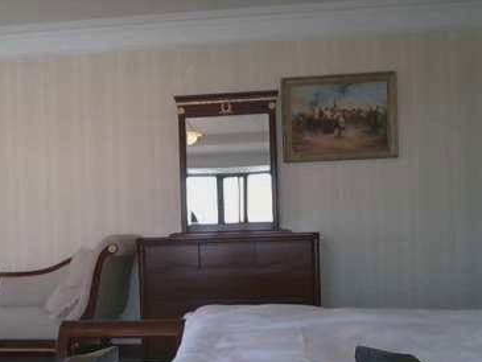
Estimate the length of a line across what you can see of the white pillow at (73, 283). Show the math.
Physical span ≈ 50.8 cm
Edges: (57, 318), (90, 251)
Span in pixels = √((90 − 57)² + (318 − 251)²) = 75 px
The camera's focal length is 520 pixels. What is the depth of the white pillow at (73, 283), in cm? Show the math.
Distance from the camera = focal length × physical span ÷ span in pixels = 520 × 50.8 ÷ 75 = 352.2 cm
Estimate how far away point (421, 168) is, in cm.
359.8
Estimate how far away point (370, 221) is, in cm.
363.6
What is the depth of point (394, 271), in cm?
362.0
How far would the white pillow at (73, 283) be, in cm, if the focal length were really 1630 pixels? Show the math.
Distance from the camera = focal length × physical span ÷ span in pixels = 1630 × 50.8 ÷ 75 = 1104.1 cm
